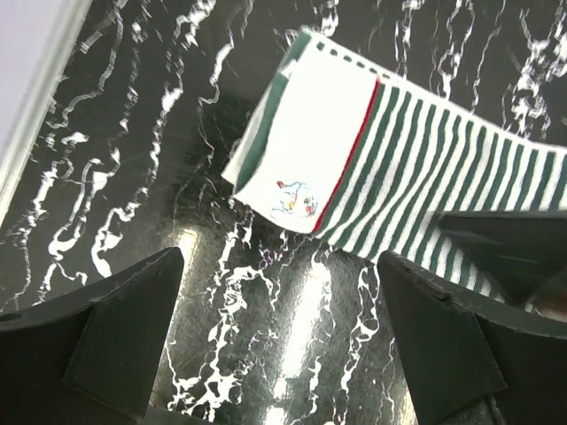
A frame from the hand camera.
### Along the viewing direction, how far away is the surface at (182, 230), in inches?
13.8 in

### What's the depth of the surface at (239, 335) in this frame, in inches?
13.8 in

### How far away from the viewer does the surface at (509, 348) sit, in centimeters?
6.5 cm

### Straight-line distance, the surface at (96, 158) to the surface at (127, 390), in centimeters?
30.8 cm

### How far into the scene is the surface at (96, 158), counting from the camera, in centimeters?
34.7 cm

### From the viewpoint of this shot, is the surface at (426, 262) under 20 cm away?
nope

